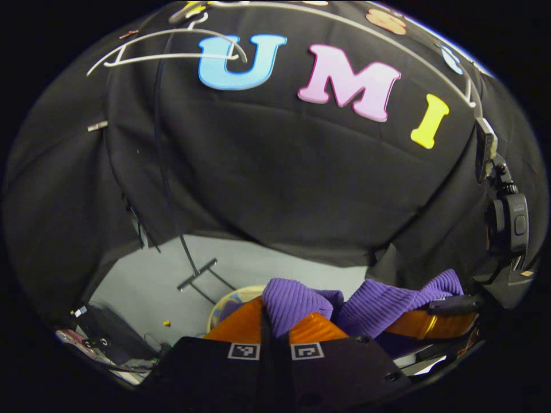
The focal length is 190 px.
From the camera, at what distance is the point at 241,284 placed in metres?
0.934

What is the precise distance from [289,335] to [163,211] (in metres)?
1.103

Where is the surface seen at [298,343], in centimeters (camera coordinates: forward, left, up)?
(7.3, -1.3, -8.5)

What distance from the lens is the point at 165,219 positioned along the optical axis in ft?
3.265

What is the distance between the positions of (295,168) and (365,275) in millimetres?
926

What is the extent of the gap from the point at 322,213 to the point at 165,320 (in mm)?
1068

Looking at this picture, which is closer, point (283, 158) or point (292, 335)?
point (292, 335)

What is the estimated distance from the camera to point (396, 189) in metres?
0.720

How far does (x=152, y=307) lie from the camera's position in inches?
27.19

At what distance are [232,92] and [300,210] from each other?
0.677 metres

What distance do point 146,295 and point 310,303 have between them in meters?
1.118

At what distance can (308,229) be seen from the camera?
1.006 m

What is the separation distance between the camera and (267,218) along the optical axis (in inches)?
38.64

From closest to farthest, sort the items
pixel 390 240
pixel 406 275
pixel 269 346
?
pixel 269 346 < pixel 406 275 < pixel 390 240

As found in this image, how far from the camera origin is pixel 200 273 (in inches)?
36.92

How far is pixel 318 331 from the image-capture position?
3.27 inches

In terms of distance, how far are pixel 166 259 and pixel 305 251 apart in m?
0.906

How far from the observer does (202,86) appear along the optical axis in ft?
1.636

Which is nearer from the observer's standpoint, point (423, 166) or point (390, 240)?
point (423, 166)

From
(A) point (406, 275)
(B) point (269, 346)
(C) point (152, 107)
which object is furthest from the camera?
(A) point (406, 275)

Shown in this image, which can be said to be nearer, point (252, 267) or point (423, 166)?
point (423, 166)

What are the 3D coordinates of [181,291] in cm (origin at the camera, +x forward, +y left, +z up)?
(83.5, 52.9, -54.0)

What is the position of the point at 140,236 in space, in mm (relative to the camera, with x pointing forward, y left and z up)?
(1049, 970, -242)
